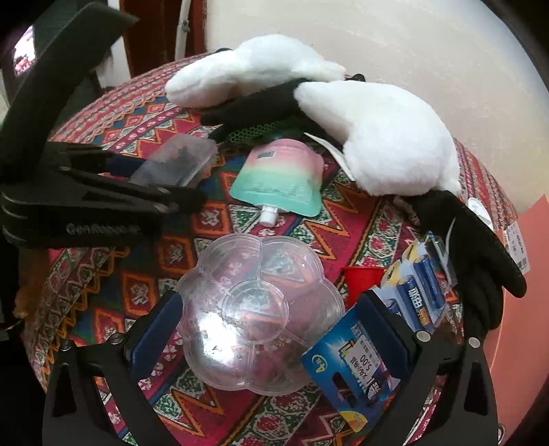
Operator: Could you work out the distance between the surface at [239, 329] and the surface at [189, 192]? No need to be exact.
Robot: 96 mm
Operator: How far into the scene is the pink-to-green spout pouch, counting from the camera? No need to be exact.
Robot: 176 mm
